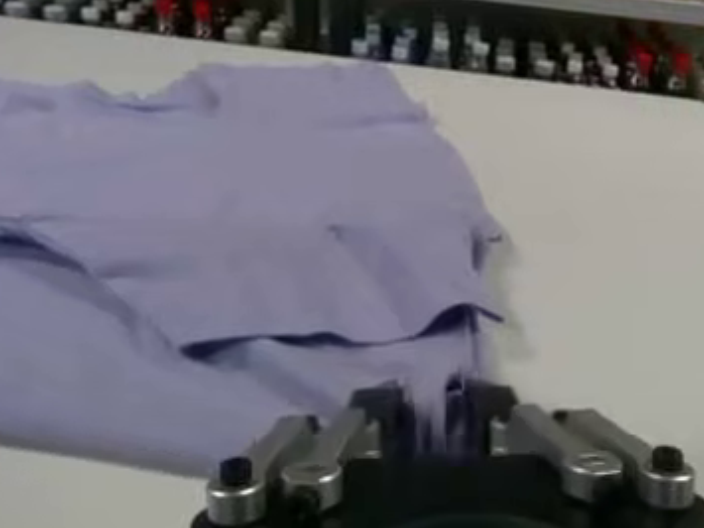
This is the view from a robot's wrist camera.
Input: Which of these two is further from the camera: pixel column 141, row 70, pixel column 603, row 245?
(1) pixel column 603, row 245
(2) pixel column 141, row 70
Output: 2
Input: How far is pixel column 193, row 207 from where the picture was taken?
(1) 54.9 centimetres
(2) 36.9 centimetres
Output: 2
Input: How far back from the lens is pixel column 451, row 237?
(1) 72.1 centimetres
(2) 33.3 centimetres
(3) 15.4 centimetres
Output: 2
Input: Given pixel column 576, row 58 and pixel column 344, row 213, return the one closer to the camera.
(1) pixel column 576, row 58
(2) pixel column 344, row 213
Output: 2
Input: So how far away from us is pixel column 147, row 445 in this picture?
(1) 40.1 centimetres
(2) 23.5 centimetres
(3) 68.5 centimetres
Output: 2
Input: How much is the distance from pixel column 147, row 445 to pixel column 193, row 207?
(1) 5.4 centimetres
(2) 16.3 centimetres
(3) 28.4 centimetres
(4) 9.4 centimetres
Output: 2
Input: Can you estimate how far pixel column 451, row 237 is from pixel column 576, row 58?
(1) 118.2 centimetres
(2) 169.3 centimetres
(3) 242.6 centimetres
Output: 1
